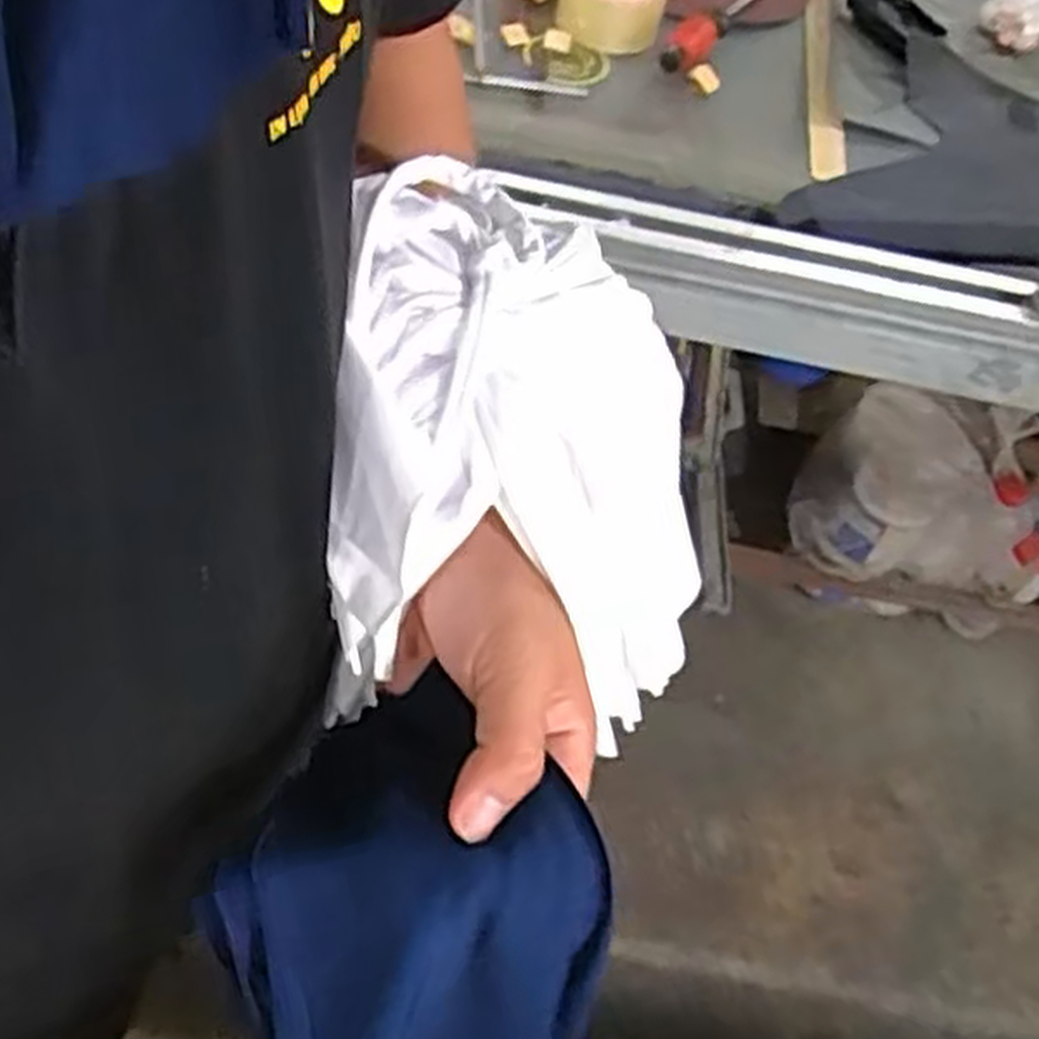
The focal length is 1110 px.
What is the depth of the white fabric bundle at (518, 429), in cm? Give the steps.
Opposite edges: (405, 161), (371, 705)
Physical size ≈ 19.4 cm
Apparent size = sqrt((405 - 371)^2 + (705 - 161)^2) = 545 px
Depth = focal length * physical size / apparent size = 1110 * 19.4 / 545 = 39.5 cm
